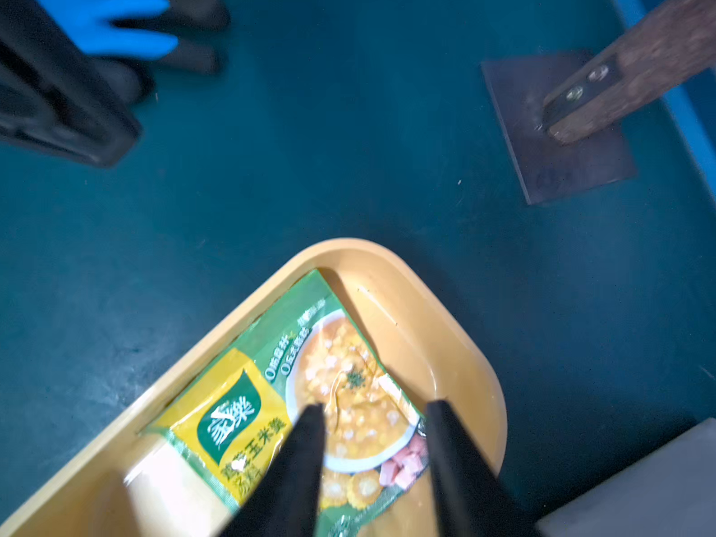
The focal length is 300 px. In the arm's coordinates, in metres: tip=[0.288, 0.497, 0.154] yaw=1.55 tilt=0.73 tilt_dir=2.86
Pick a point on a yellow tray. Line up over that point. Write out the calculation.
Yellow tray: pixel (124, 488)
Where the gripper would land: (330, 377)
Error right in the picture ~ -0.123 m
Error up in the picture ~ -0.063 m
Picture right, in the arm's axes = (cos(yaw), sin(yaw)) = (cos(1.55), sin(1.55)) = (0.021, 1.000)
Picture up, in the arm's axes = (-sin(yaw), cos(yaw)) = (-1.000, 0.021)
Move = error right * picture right + error up * picture up = -0.123 * (0.021, 1.000) + (-0.063) * (-1.000, 0.021) = (0.060, -0.124) m
Goal = tip + move = (0.288, 0.497) + (0.060, -0.124) = (0.348, 0.373) m
Distance to move = sqrt(0.060**2 + (-0.124)**2) = 0.138 m
Lined up already (within 0.02 m)? 0.138 >= 0.02, so no
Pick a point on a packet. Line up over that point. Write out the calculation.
Packet: pixel (301, 359)
Where the gripper would land: (330, 377)
Error right in the picture ~ -0.020 m
Error up in the picture ~ 0.011 m
Picture right, in the arm's axes = (cos(yaw), sin(yaw)) = (cos(1.55), sin(1.55)) = (0.021, 1.000)
Picture up, in the arm's axes = (-sin(yaw), cos(yaw)) = (-1.000, 0.021)
Move = error right * picture right + error up * picture up = -0.020 * (0.021, 1.000) + 0.011 * (-1.000, 0.021) = (-0.011, -0.020) m
Goal = tip + move = (0.288, 0.497) + (-0.011, -0.020) = (0.277, 0.477) m
Distance to move = sqrt((-0.011)**2 + (-0.020)**2) = 0.023 m
Lined up already (within 0.02 m)? 0.023 >= 0.02, so no
